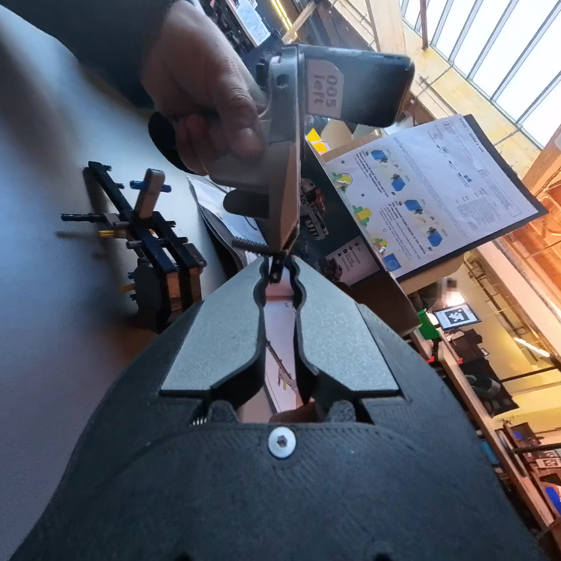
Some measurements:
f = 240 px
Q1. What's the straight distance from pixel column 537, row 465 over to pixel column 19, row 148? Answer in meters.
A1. 6.028 meters.

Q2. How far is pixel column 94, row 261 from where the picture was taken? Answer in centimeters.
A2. 17.1 centimeters.

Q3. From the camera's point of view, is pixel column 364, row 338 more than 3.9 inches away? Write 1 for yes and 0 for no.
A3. 0

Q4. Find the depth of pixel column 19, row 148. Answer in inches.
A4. 6.7 inches.

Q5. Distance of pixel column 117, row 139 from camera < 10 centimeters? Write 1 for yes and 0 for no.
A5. 0

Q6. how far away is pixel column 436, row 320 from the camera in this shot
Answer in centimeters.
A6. 233.0 centimeters.

